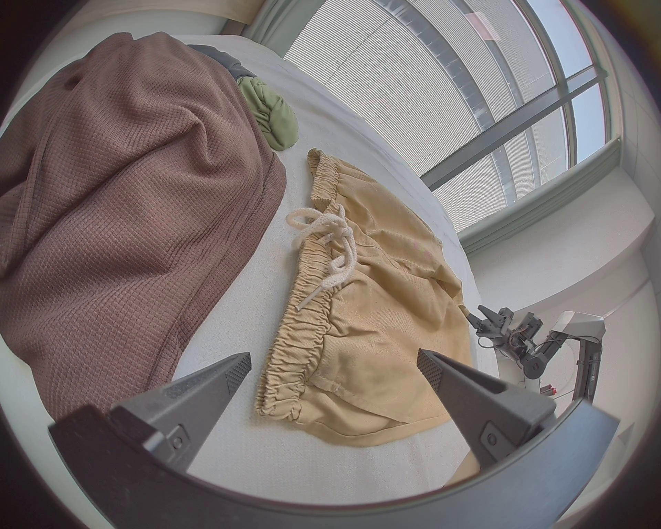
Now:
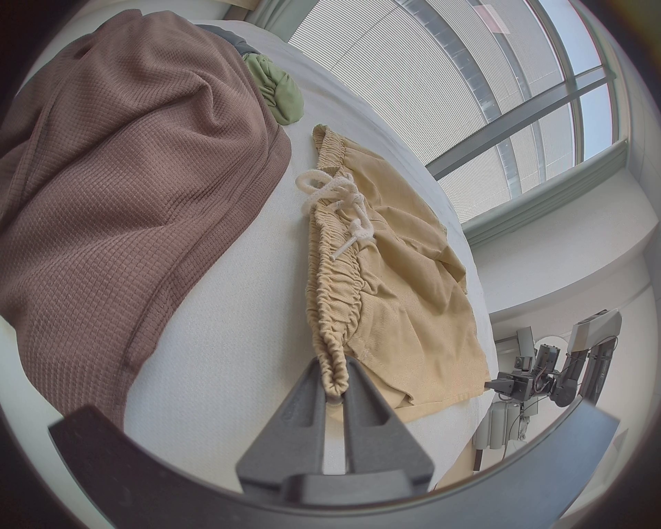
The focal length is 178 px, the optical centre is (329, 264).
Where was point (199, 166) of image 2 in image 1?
[197, 210]
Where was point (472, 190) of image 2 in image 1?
[467, 199]
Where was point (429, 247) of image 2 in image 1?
[423, 267]
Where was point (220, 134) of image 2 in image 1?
[215, 173]
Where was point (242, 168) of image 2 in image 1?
[239, 205]
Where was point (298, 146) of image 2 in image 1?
[293, 172]
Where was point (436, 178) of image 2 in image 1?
[431, 188]
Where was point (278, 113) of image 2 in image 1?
[273, 139]
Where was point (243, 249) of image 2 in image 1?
[243, 287]
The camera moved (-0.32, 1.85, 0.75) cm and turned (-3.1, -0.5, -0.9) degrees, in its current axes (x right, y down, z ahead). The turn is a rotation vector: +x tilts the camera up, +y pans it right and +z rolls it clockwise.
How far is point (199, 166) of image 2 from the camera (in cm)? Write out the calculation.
In image 1: (197, 210)
Lens distortion: too large to triangulate
Estimated depth ≈ 8.4 cm
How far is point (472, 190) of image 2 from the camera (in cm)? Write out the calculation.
In image 1: (467, 199)
Lens distortion: too large to triangulate
Estimated depth ≈ 123.5 cm
